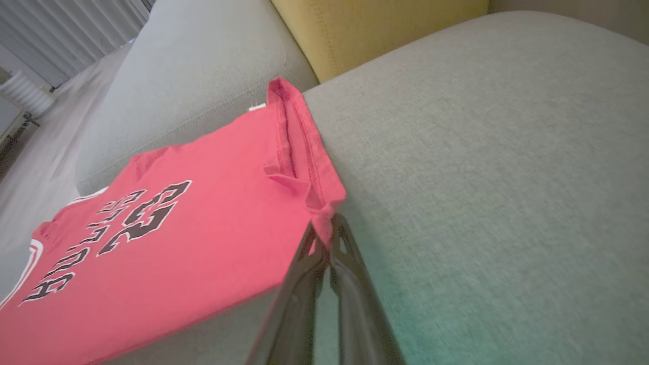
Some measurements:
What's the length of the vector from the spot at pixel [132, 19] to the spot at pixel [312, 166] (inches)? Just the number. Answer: 148.5
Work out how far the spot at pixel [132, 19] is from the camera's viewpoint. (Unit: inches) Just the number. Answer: 103.4
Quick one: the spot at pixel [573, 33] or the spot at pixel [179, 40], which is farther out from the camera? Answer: spot at pixel [179, 40]
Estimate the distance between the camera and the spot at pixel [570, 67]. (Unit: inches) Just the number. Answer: 8.3
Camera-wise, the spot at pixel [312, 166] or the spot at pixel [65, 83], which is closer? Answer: spot at pixel [312, 166]
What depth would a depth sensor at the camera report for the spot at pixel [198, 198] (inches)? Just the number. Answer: 9.0
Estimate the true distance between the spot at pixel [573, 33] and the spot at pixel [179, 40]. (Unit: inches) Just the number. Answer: 31.4
